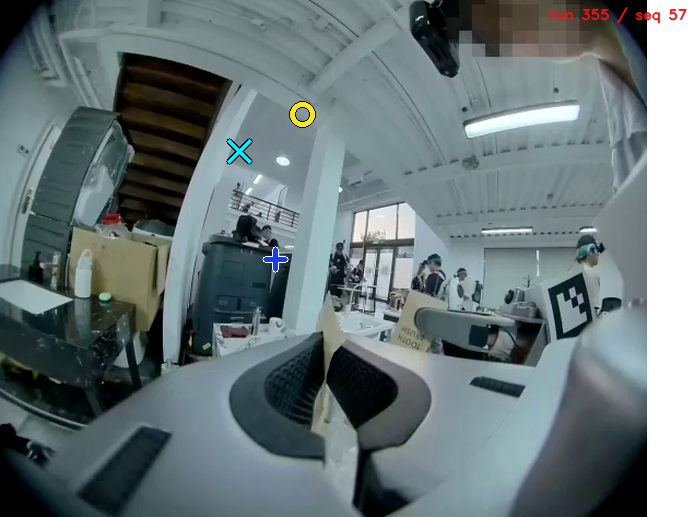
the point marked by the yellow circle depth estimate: 4.3 feet
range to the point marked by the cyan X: 16.6 feet
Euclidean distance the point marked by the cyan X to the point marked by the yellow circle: 17.7 feet
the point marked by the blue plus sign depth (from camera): 6.0 feet
